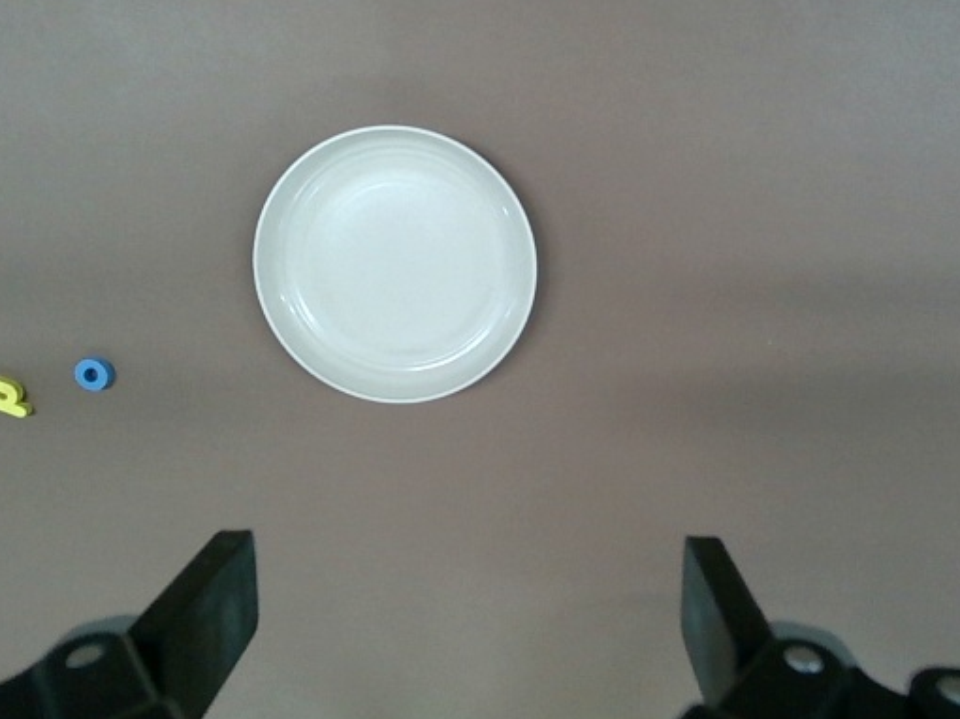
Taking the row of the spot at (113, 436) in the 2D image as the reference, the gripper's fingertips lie below it.
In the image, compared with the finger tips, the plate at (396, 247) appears higher.
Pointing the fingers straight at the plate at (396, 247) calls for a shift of 3.1 in to the left and 1.8 in up.
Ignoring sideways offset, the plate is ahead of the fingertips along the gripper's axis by 14.8 in.
